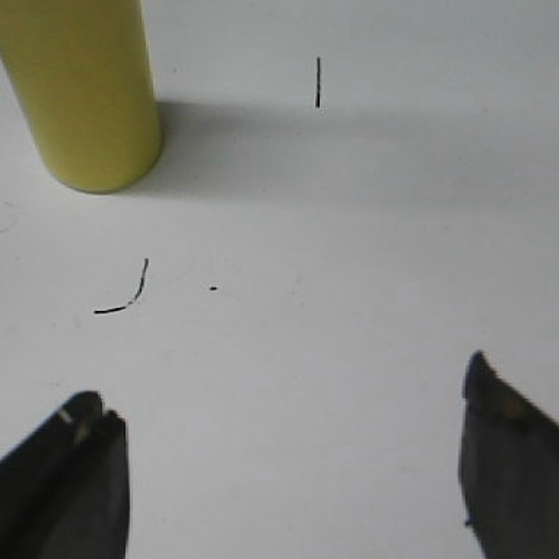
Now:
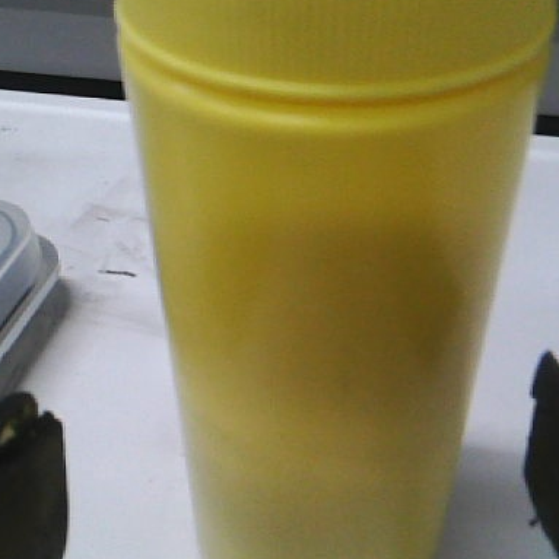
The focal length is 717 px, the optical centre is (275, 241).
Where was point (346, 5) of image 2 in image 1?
out of view
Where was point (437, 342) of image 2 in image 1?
[102, 47]
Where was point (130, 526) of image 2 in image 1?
[4, 157]
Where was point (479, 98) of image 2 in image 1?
out of view
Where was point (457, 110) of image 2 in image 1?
out of view
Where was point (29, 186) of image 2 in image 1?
out of view
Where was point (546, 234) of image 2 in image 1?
out of view
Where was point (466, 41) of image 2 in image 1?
out of view
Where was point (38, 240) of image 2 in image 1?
out of view
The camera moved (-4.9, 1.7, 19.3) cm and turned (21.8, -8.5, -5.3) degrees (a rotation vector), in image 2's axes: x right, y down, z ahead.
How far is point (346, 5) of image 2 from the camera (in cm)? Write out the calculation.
In image 1: out of view, so can't triangulate
Depth ≈ 7.9 cm
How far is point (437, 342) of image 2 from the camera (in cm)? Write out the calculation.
In image 1: (102, 47)
Lens distortion: small
With the camera's turn undone = (102, 47) rotated by (-21.8, 8.5, 5.3) degrees = (221, 317)
Shift in x = 221 - 437 = -216 px
Pixels from centre = 221 - 275 = -54 px
Depth = (focal length * move right - pixels from centre * move ahead) / shift = (717 * (-4.9) - (-54) * 19.3) / (-216) = (-3513.3 - (-1042.2)) / (-216) = -2471.1 / (-216) = 11.4 cm
